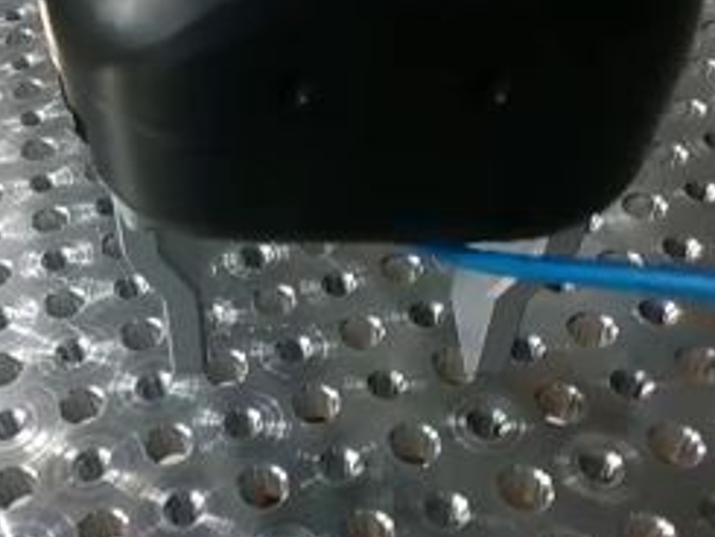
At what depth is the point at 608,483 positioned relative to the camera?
0.15m

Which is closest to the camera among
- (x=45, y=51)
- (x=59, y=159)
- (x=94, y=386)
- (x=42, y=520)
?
(x=42, y=520)

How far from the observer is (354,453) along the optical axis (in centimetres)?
15.9

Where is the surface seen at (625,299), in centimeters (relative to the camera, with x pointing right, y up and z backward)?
(5.4, -0.6, -18.5)

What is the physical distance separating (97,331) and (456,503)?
8.0cm

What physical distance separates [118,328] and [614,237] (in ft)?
0.35

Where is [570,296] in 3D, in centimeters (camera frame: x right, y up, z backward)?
(4.3, -0.6, -18.5)

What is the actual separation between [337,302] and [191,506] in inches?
2.12

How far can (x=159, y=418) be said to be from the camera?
16.4 cm

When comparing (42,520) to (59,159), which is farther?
(59,159)

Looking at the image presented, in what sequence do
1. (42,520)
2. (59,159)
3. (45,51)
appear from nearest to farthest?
(42,520), (59,159), (45,51)

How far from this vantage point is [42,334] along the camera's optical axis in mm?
178

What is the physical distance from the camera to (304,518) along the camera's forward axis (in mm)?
149

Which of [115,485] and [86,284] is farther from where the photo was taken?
[86,284]

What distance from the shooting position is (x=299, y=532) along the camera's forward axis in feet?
0.48

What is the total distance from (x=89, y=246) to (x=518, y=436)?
0.10 m

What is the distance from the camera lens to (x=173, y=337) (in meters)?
0.16

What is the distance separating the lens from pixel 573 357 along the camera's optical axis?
0.571 ft

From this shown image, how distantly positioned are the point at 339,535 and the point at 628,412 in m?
0.06

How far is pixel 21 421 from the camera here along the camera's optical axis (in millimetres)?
163

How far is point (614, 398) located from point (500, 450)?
25mm

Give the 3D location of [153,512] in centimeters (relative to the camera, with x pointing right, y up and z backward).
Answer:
(-3.5, -4.2, -15.0)

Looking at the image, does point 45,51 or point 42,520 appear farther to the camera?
point 45,51
